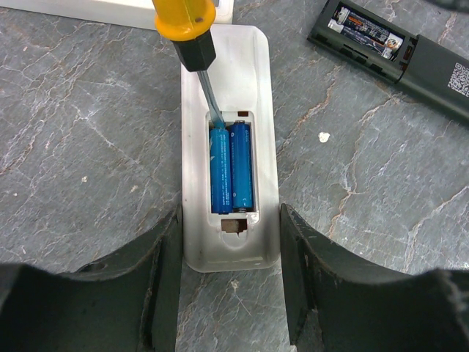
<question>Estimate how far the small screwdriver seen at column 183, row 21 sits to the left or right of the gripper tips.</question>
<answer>Just about 1.4 cm left.</answer>
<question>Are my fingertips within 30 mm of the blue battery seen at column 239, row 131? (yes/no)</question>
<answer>no</answer>
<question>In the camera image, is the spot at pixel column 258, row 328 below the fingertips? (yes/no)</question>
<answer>Yes.</answer>
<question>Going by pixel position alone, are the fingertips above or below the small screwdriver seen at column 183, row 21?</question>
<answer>In the photo, the fingertips are below the small screwdriver seen at column 183, row 21.</answer>
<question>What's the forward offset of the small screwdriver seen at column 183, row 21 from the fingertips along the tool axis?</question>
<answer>Around 1.0 cm to go.</answer>
